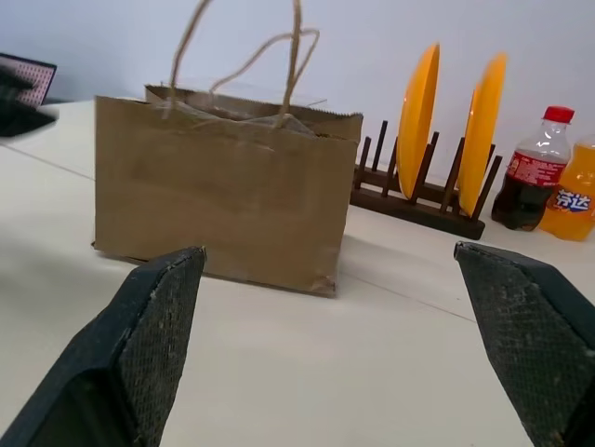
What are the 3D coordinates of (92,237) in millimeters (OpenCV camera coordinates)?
(-179, 12, 326)

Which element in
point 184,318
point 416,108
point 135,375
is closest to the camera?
point 135,375

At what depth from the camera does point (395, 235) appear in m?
0.421

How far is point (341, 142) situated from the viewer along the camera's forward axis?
25.9 cm

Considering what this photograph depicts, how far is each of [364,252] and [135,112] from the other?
0.242 metres

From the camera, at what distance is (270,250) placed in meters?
0.286

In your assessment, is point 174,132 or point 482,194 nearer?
point 174,132

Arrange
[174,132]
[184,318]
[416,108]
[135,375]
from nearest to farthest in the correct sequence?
[135,375], [184,318], [174,132], [416,108]

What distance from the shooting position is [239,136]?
259 mm

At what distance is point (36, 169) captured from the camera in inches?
17.27

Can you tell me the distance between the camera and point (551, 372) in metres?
0.066

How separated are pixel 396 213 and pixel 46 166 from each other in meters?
0.439

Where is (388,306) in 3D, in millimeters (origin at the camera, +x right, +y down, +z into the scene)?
(77, 67, 298)

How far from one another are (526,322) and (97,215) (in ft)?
0.968

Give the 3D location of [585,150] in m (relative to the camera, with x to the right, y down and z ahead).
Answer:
(0.356, -0.090, 0.440)

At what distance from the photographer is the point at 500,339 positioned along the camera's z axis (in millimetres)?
81

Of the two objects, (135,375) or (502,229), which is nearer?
(135,375)

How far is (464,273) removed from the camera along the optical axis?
9.8 centimetres

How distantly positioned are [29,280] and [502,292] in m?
0.300

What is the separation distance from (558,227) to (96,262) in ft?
1.767

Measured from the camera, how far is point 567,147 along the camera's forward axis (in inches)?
17.79

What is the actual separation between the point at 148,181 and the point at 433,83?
0.344 metres
